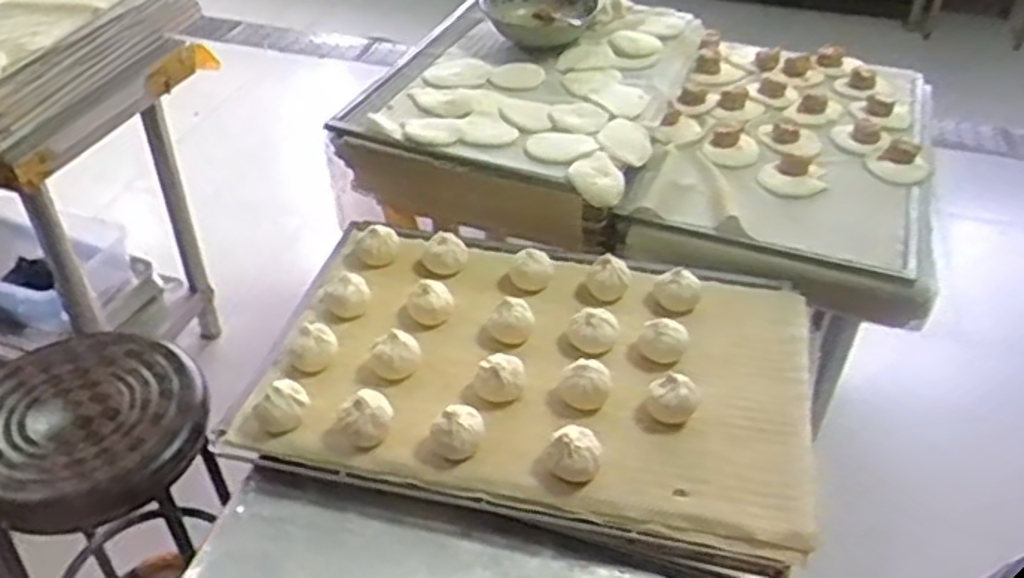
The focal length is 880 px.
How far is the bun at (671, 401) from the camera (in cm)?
93.3
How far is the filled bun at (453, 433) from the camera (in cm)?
88.7
